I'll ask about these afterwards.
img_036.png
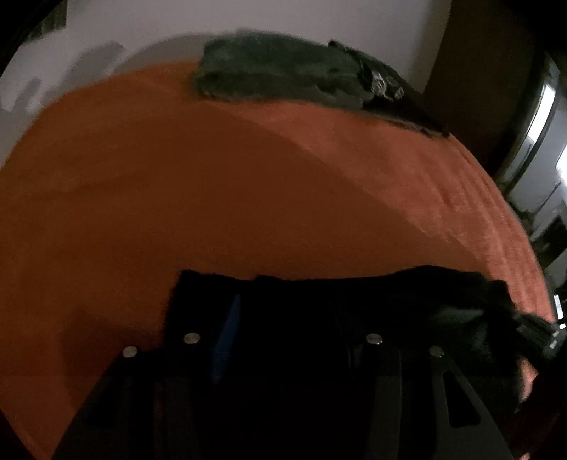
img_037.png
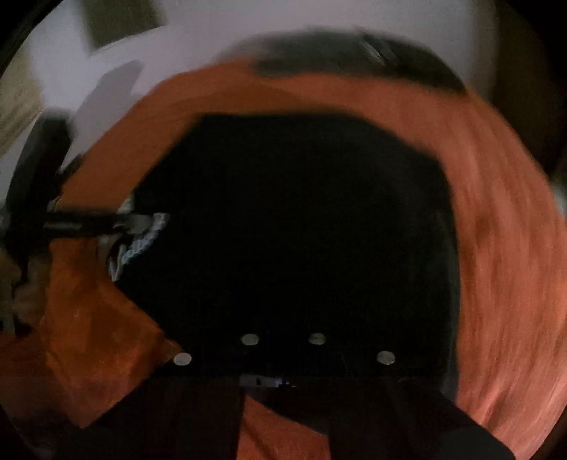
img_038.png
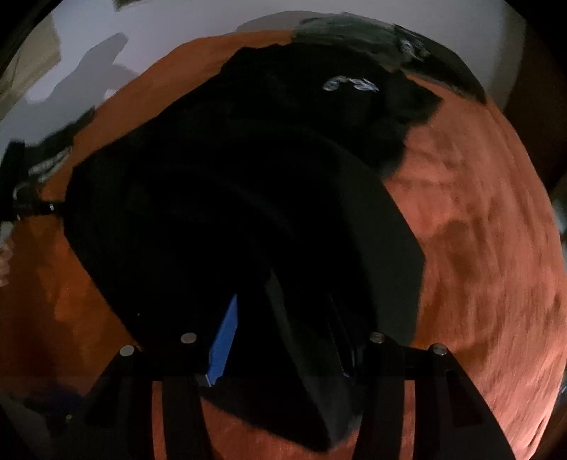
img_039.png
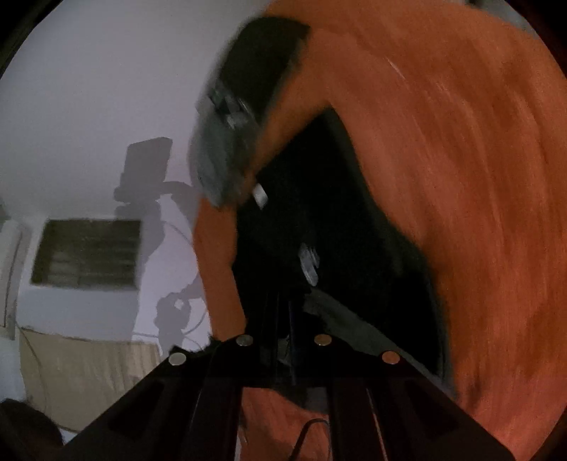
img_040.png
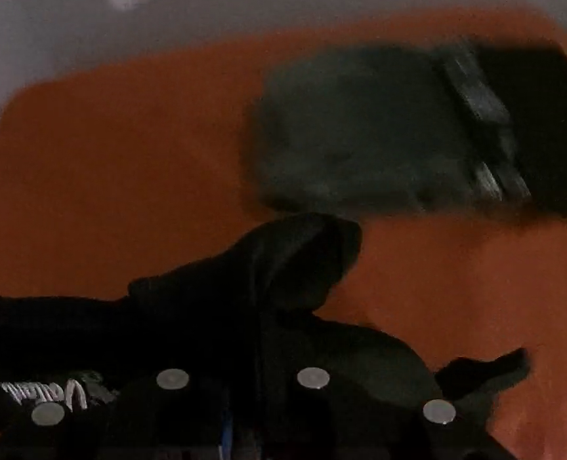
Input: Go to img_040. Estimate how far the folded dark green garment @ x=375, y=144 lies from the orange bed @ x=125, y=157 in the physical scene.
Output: 45.6 cm
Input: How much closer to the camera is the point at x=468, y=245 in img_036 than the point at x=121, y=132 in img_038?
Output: 13.5 cm
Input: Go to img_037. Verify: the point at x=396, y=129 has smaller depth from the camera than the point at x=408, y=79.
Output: Yes
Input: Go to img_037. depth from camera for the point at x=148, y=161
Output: 29.8 cm
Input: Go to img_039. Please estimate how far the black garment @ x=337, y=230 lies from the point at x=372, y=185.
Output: 7.9 cm
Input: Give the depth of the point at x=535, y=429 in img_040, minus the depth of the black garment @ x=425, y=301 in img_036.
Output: 21.1 cm
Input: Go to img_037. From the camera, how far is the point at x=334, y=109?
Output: 26.4 cm
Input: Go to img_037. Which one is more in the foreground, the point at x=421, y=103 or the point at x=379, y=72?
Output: The point at x=421, y=103
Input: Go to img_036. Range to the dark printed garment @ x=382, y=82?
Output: 27.1 cm
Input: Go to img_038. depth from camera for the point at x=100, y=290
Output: 16.1 cm
